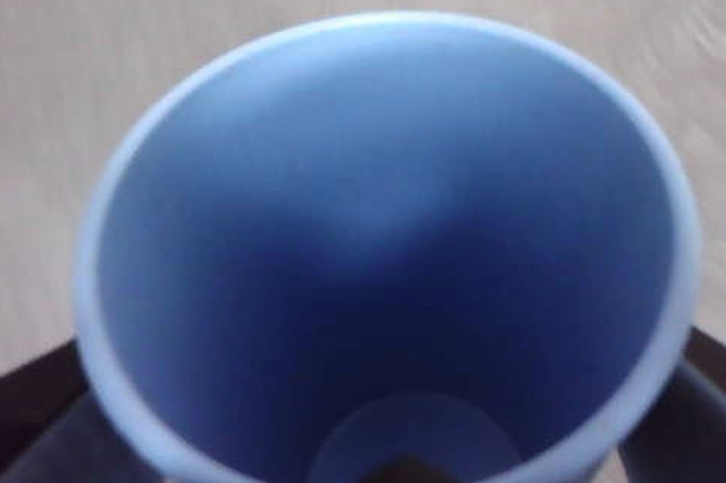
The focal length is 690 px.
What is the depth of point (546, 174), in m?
0.106
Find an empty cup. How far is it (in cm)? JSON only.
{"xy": [385, 262], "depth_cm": 13.1}
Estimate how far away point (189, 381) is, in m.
0.096
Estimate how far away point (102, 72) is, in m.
0.198
